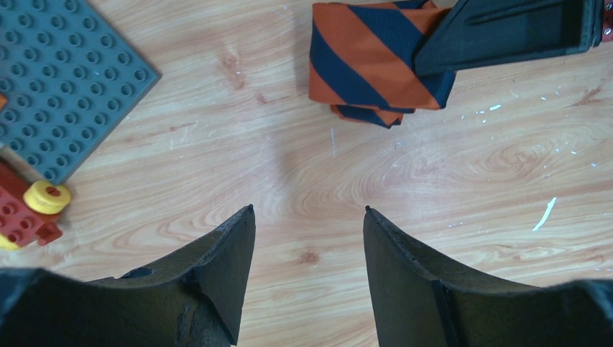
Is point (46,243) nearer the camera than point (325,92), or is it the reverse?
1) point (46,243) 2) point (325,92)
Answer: 2)
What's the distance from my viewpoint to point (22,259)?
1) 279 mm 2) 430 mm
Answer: 1)
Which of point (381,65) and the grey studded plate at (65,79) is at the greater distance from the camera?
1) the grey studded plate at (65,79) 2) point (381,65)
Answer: 1)
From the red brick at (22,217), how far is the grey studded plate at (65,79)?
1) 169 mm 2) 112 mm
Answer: 2)
